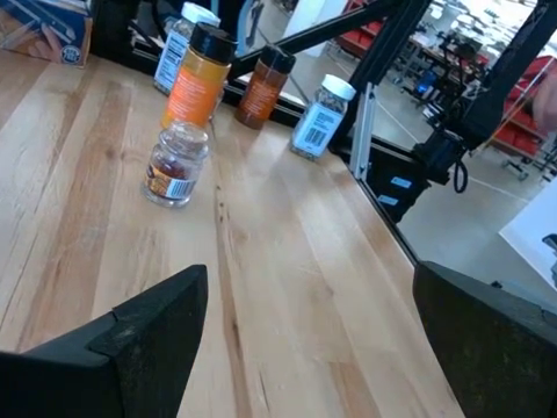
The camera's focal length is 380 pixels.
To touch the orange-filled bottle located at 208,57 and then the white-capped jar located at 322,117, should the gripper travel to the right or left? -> right
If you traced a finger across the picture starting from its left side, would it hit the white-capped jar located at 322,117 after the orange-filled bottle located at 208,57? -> yes
